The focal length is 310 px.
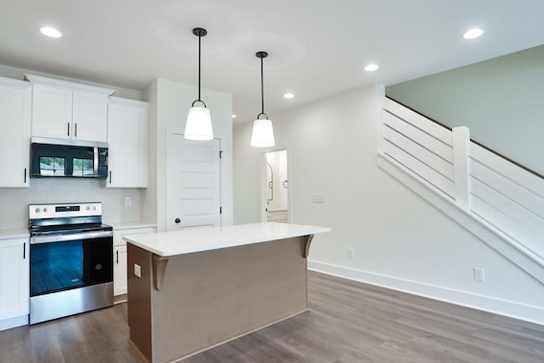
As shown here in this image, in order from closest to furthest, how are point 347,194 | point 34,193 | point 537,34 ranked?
point 537,34 < point 34,193 < point 347,194

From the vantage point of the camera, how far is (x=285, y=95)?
471 centimetres

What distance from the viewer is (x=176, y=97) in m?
4.08

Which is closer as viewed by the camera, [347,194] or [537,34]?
[537,34]

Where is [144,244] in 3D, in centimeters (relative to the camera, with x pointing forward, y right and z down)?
(224, -93, 46)

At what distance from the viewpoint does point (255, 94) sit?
15.2ft

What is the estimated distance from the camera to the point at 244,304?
285cm

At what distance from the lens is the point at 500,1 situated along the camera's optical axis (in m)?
2.40

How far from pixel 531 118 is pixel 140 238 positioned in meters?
4.63

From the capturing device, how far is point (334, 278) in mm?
4559

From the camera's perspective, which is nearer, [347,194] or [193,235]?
[193,235]

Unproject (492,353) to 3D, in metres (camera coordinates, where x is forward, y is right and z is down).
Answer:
(2.43, 1.74, 1.36)

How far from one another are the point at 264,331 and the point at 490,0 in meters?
3.34

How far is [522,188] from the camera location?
11.0 ft

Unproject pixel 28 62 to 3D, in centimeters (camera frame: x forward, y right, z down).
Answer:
(341, -268, -131)

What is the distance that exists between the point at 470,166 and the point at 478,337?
187 cm

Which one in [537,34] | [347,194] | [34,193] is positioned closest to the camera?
[537,34]

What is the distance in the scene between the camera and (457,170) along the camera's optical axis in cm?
358

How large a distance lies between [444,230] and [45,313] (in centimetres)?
442

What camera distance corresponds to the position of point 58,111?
3.48m

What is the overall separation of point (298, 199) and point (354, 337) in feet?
9.24

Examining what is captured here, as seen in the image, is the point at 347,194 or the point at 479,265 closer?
the point at 479,265

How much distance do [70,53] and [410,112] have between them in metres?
4.00
